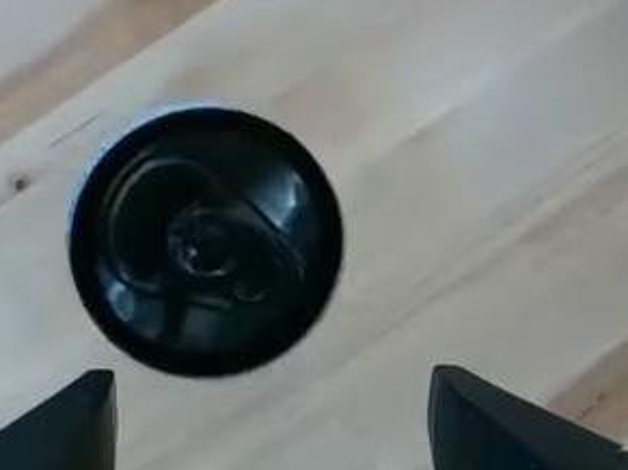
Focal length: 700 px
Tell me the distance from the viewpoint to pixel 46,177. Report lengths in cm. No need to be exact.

28 cm

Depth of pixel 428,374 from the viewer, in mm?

326 mm

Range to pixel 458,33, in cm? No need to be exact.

31 cm

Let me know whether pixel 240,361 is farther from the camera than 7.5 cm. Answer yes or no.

yes

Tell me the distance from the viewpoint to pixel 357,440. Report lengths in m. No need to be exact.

0.32 m

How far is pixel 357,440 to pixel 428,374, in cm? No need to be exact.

4 cm

